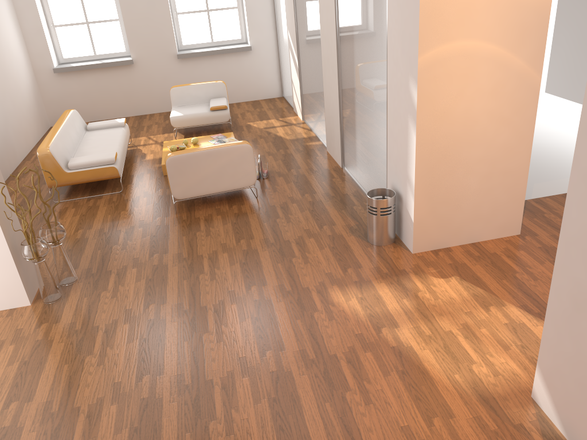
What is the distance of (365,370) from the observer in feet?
10.3

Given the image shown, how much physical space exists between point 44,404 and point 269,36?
7679 mm

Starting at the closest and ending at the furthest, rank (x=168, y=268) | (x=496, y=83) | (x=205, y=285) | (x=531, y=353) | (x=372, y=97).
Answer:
(x=531, y=353) → (x=496, y=83) → (x=205, y=285) → (x=168, y=268) → (x=372, y=97)

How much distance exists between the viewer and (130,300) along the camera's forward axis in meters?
4.04

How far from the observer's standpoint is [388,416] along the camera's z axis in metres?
2.82

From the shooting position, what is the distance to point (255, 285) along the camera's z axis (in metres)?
4.08

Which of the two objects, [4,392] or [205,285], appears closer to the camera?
[4,392]

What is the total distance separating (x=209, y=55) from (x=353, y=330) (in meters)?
7.09

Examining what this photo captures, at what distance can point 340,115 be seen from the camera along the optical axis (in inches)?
233

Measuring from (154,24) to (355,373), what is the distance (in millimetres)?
7656

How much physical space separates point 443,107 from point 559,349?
196 centimetres

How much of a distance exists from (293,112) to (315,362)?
6145 millimetres

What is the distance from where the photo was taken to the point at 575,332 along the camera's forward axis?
2.40 m

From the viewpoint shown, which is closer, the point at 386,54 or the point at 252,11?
the point at 386,54

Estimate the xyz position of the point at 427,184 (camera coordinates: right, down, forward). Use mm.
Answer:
(1068, -281, 4055)

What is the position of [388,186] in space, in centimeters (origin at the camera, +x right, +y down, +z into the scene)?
(87, -31, 463)

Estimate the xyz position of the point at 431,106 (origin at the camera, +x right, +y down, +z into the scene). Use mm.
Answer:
(1022, -844, 3770)

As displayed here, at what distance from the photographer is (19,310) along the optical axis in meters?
4.04

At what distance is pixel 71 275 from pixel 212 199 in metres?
1.83

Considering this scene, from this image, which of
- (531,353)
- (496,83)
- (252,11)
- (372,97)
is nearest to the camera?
(531,353)

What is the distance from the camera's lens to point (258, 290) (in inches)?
158

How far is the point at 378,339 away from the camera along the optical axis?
3.39 meters
